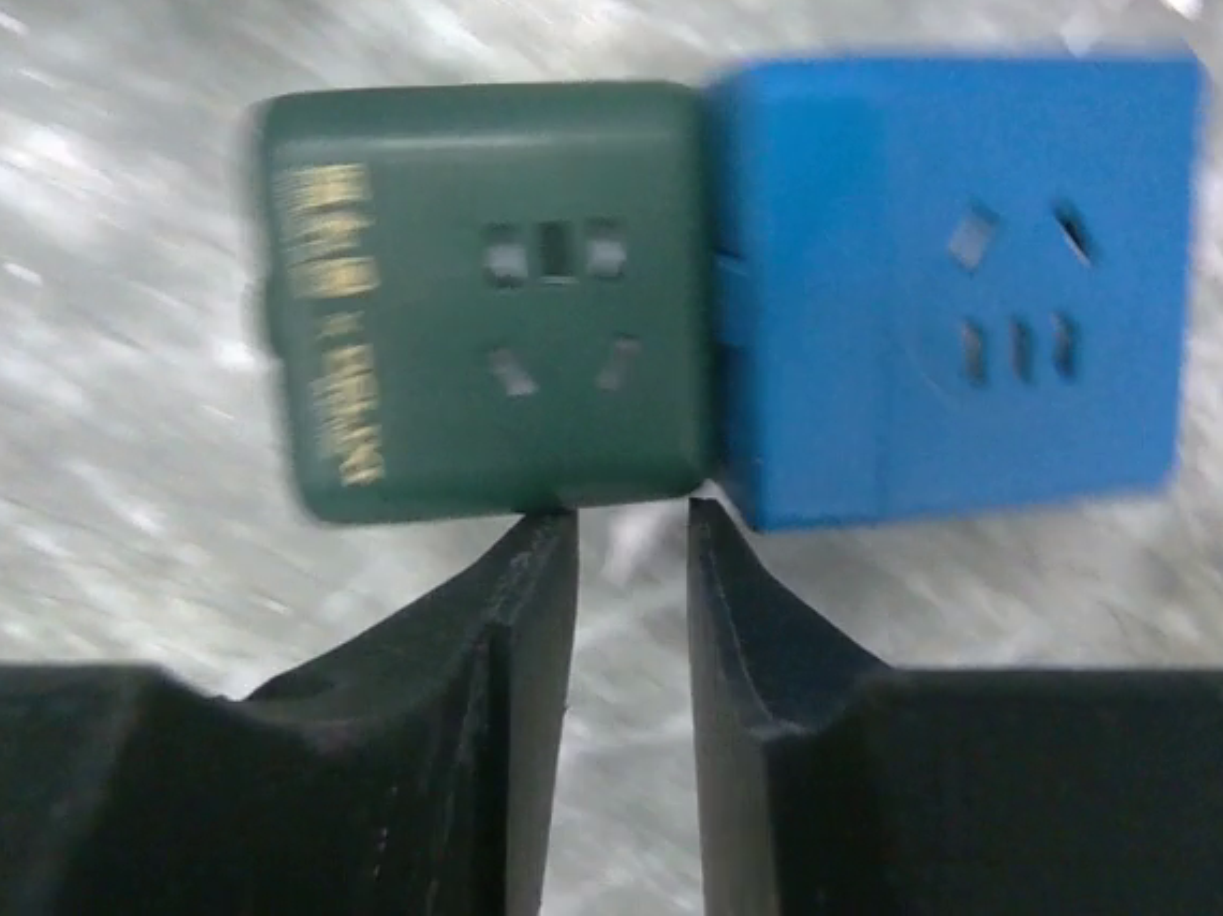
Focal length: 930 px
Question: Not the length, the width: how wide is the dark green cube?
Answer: 5.3 centimetres

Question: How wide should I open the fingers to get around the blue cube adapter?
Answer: 5.8 centimetres

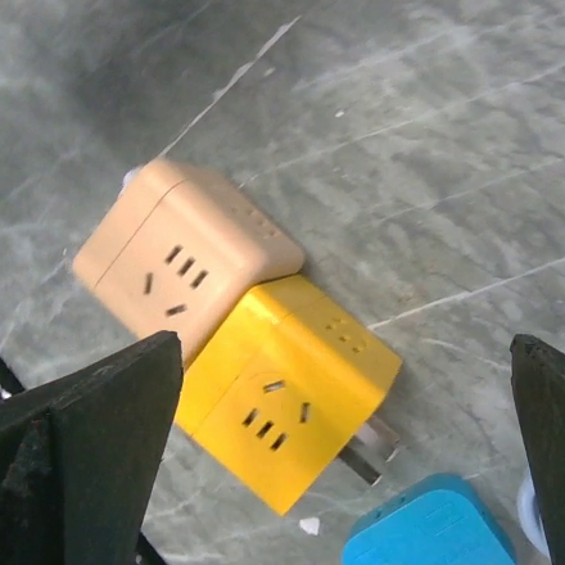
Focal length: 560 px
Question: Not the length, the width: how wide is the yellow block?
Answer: 5.8 centimetres

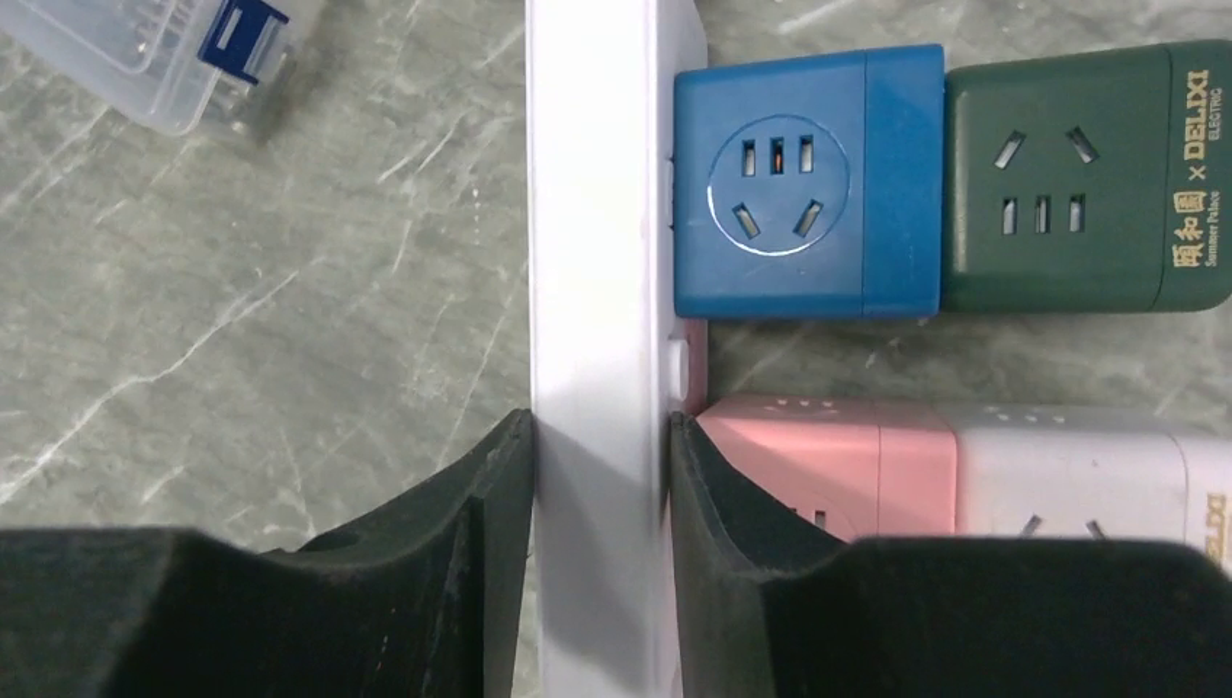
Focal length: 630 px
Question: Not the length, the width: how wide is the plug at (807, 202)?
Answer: 5.7 centimetres

